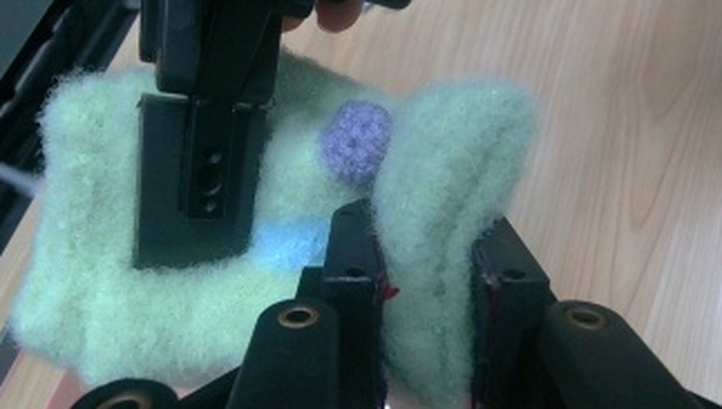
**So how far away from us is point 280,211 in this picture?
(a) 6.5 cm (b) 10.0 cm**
b

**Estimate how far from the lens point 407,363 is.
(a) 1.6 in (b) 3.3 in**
b

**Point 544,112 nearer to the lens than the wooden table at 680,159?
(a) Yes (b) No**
b

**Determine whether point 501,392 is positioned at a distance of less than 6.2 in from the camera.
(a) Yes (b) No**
a

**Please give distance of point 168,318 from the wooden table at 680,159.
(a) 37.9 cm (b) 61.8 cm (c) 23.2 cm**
c

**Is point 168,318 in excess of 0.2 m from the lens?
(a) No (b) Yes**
a

